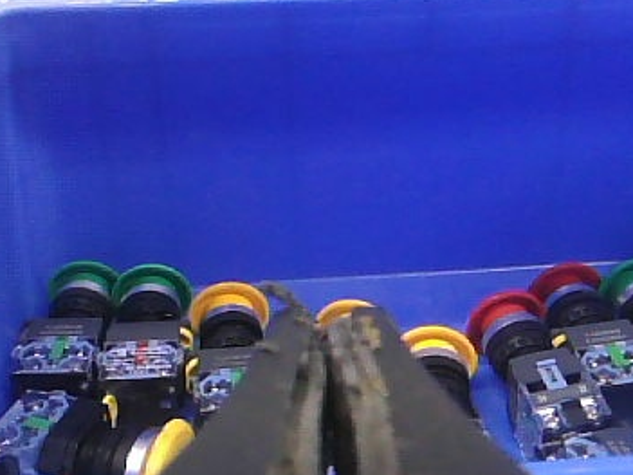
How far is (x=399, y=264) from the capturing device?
48.1cm

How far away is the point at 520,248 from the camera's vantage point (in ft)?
1.581

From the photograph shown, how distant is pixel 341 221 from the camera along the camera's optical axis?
0.464 m

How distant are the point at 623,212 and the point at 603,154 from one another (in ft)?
0.125

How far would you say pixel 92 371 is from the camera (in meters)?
0.382

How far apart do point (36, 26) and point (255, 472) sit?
365 millimetres

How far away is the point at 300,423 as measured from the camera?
0.085 meters

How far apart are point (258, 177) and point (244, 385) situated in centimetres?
35.9

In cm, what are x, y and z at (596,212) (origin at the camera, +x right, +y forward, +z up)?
(14.9, 47.5, 1.4)

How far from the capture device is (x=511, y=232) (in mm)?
476

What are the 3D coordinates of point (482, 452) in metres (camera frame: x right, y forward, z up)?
(0.015, 0.080, -0.019)

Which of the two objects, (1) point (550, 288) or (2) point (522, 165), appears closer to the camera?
(1) point (550, 288)

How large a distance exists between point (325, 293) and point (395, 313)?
0.039 metres

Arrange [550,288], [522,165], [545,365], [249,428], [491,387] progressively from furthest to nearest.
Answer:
[522,165] > [550,288] > [491,387] > [545,365] > [249,428]

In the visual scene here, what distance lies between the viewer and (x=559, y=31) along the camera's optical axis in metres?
0.422

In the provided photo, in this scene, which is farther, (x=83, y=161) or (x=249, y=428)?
(x=83, y=161)

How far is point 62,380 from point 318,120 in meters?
0.168

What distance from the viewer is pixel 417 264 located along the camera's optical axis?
1.579 feet

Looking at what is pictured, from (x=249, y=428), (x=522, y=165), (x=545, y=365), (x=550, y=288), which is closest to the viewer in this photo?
(x=249, y=428)

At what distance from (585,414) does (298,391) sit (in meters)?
0.289

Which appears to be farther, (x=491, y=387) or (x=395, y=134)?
(x=395, y=134)

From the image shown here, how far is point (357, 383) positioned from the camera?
9.5cm

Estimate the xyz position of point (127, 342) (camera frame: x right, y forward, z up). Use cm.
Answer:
(-8.3, 39.5, -4.5)
